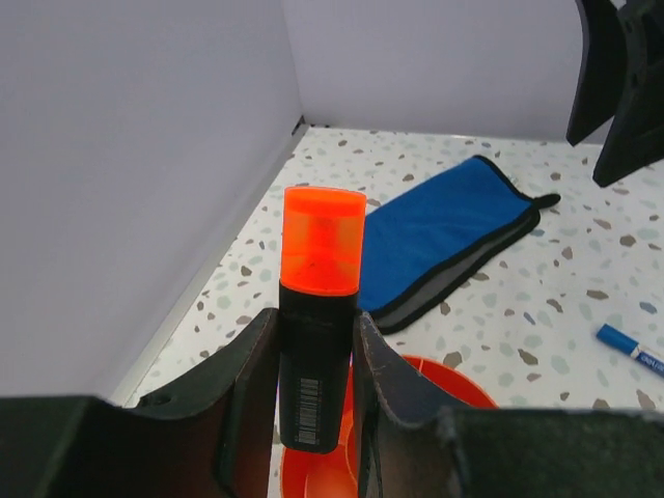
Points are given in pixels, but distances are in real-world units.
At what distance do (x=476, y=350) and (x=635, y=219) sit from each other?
28.2 cm

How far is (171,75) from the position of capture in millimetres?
446

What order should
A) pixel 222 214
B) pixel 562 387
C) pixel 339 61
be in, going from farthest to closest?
pixel 339 61 > pixel 222 214 > pixel 562 387

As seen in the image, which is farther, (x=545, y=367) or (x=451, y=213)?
(x=451, y=213)

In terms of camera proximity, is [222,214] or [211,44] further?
[222,214]

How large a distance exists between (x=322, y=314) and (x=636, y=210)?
1.742ft

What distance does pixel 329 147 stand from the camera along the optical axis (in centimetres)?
67.8

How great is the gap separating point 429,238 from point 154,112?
0.342 metres

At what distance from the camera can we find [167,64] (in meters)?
0.437

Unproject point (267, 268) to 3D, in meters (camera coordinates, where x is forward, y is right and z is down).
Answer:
(0.504, -0.089, 0.020)

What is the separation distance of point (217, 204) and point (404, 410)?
0.541m

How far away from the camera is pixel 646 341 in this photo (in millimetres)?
380

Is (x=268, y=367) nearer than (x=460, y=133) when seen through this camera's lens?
Yes

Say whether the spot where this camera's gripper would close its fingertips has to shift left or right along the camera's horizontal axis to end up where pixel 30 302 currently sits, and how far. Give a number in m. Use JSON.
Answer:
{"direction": "left", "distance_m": 0.249}

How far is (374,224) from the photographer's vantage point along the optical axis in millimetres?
522

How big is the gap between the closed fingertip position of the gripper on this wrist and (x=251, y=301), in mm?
335

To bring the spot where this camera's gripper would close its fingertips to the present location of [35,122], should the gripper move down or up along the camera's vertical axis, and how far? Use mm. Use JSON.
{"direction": "up", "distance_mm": 126}

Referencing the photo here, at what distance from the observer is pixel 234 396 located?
7.5cm

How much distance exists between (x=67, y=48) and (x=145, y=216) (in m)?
0.171

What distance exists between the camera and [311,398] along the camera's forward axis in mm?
147

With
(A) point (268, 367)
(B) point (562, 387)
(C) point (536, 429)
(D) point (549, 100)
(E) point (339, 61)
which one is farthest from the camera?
(E) point (339, 61)

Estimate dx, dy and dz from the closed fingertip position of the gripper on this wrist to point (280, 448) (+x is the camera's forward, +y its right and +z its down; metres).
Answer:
(0.205, -0.043, 0.148)

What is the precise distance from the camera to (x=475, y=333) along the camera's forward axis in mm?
408

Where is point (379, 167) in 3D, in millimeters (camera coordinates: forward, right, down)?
(624, 62, -131)

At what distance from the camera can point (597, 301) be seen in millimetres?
417

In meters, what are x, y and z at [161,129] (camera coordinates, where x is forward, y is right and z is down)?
(0.445, -0.196, -0.136)

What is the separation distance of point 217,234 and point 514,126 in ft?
1.668
